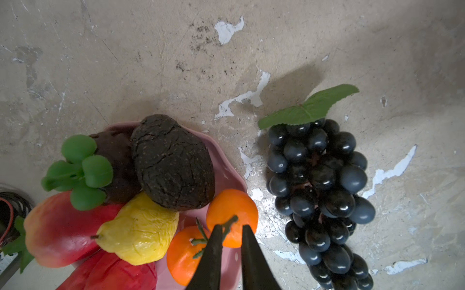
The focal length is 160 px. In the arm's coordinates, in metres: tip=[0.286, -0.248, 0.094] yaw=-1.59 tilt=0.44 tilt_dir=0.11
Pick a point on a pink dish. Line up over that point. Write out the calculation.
Pink dish: at (228, 179)
Where the gripper would land: (233, 215)
Offset right in the image ≈ -0.007 m
Offset up in the image ≈ 0.015 m
Image right, in the arm's axes = (cos(yaw), sin(yaw)) = (cos(-1.59), sin(-1.59)) = (-0.019, -1.000)
Image up, in the arm's axes = (-sin(yaw), cos(yaw)) = (1.000, -0.019)
Move = offset right × image right + offset up × image up = -0.007 × (-0.019, -1.000) + 0.015 × (1.000, -0.019) = (0.015, 0.007) m
Target = tip + move = (0.286, -0.248) + (0.015, 0.007) = (0.301, -0.241) m
Distance to move = √(0.015² + 0.007²) = 0.017 m
Lined up to begin with (within 0.02 m)? 0.017 < 0.02, so yes
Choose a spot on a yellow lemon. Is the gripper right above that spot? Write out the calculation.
Yellow lemon: at (138, 235)
Where the gripper would land: (233, 215)
Offset right in the image ≈ -0.071 m
Offset up in the image ≈ -0.013 m
Image right, in the arm's axes = (cos(yaw), sin(yaw)) = (cos(-1.59), sin(-1.59)) = (-0.019, -1.000)
Image up, in the arm's axes = (-sin(yaw), cos(yaw)) = (1.000, -0.019)
Move = offset right × image right + offset up × image up = -0.071 × (-0.019, -1.000) + (-0.013) × (1.000, -0.019) = (-0.012, 0.071) m
Target = tip + move = (0.286, -0.248) + (-0.012, 0.071) = (0.274, -0.177) m
Distance to move = √((-0.012)² + 0.071²) = 0.072 m
Lined up (within 0.02 m)? 0.072 ≥ 0.02, so no
